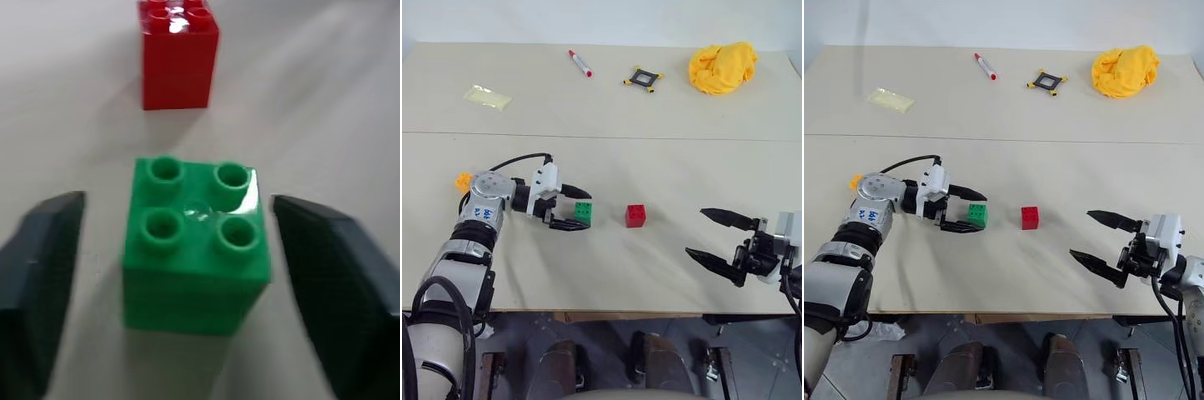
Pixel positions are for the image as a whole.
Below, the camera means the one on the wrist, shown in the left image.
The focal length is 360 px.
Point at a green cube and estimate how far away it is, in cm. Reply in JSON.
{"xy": [196, 241], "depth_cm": 8.2}
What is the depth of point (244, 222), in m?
0.080
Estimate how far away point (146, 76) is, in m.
0.158
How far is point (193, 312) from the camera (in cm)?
9.0
